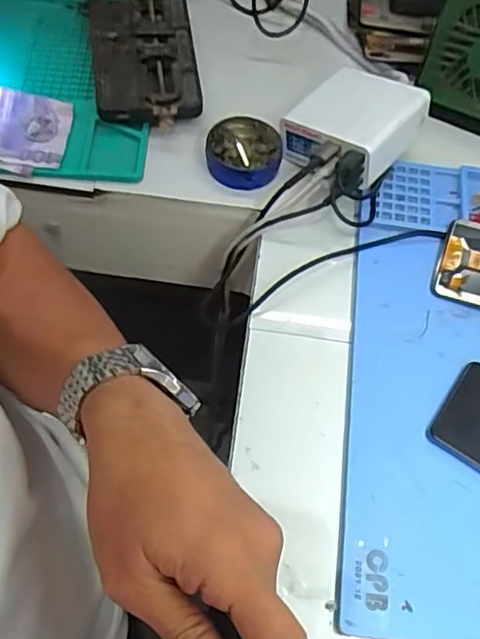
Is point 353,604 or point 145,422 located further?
point 353,604

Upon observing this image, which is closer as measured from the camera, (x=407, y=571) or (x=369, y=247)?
(x=407, y=571)

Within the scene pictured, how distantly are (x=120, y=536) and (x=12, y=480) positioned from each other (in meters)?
0.107

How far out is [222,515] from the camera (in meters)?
0.230

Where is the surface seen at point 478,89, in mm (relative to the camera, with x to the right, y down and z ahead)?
(196, -182, 508)

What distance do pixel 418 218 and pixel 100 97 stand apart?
27.3 centimetres

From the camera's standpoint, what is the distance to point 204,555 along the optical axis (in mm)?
217

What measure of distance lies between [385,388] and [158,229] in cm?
24.5

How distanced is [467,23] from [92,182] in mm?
311

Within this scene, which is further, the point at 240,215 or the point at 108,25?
the point at 108,25

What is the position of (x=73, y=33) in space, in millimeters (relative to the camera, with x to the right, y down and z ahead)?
(-150, -251, 579)

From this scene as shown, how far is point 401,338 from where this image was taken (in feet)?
1.375

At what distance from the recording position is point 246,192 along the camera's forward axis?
0.489 metres

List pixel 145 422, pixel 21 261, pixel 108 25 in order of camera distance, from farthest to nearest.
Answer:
pixel 108 25, pixel 21 261, pixel 145 422

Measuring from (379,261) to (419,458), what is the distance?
0.158 metres

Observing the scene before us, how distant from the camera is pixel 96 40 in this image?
21.69 inches

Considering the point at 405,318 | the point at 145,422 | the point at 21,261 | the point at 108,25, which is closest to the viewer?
the point at 145,422

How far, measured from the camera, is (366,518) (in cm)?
34.9

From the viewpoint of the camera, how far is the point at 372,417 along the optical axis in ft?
1.254

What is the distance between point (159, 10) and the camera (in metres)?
0.567

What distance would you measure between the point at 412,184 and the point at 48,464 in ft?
1.164

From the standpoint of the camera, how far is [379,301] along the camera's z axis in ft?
1.411

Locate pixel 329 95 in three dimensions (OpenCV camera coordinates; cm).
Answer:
(7.4, -17.8, 51.3)
